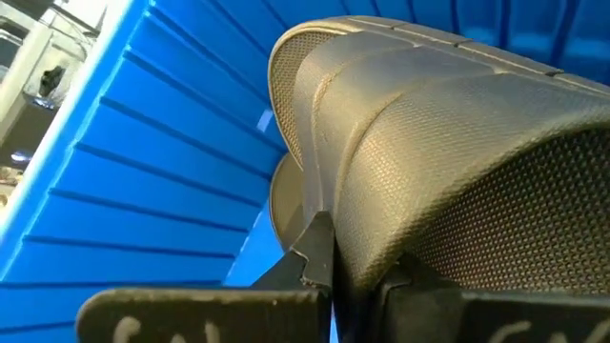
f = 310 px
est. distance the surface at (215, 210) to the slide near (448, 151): 25.9 cm.
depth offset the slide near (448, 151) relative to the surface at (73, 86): -12.6 cm.
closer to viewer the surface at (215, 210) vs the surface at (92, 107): The surface at (92, 107).
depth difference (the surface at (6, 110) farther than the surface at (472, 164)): 200.2 cm.
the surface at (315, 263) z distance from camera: 6.8 cm.
